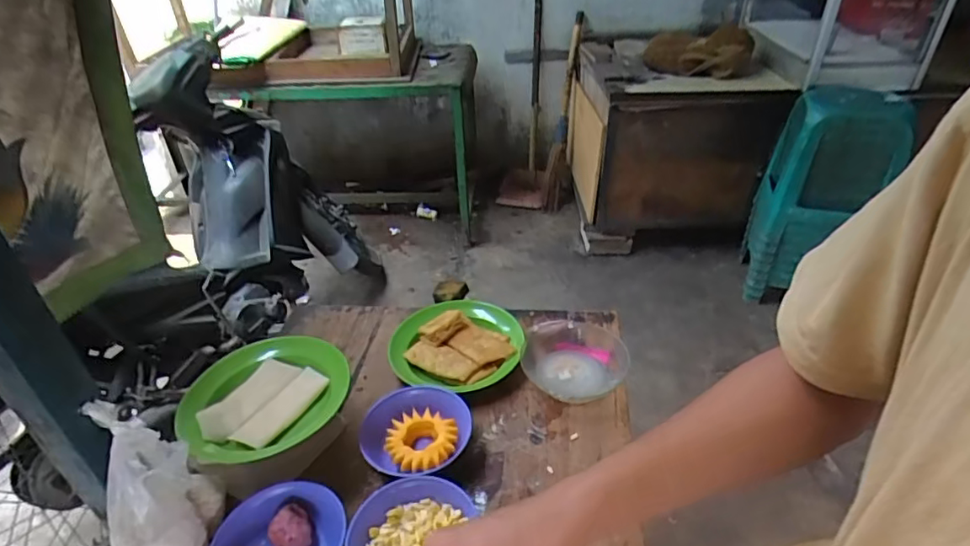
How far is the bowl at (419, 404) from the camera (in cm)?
75.3
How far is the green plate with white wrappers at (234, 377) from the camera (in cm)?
74.4
